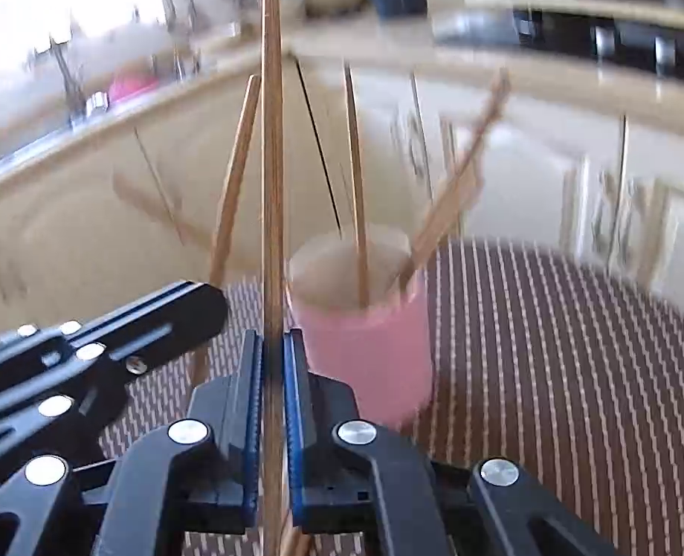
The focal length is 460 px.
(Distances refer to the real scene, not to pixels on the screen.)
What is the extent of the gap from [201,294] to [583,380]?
0.274 meters

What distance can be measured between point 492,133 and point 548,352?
468mm

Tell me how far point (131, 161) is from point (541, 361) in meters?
0.908

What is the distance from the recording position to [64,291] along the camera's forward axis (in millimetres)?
930

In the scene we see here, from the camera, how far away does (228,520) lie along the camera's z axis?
7.1 centimetres

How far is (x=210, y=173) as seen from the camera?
1.035m

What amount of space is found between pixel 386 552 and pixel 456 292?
0.345 m

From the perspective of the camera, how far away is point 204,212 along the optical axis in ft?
3.509

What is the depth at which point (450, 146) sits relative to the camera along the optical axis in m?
0.783

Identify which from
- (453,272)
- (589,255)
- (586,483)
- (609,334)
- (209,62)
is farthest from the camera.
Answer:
(209,62)

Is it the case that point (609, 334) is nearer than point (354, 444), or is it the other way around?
point (354, 444)

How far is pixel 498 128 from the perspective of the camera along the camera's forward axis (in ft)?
2.182

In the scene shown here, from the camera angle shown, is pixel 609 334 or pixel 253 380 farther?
pixel 609 334

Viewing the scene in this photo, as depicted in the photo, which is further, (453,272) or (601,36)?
(601,36)

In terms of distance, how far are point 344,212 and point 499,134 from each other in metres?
0.651

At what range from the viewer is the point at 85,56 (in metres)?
1.177

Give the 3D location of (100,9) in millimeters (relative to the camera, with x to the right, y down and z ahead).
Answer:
(-799, -912, 1204)

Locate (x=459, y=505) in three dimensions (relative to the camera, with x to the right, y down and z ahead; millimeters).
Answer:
(22, 41, 74)

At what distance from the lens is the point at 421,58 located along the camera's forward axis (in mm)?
703

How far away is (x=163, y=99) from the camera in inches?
35.17

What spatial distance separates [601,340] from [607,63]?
43.4cm

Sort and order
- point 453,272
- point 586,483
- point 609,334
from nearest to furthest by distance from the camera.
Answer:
1. point 586,483
2. point 609,334
3. point 453,272

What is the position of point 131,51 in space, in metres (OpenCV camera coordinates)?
(-0.676, -0.740, 1.254)
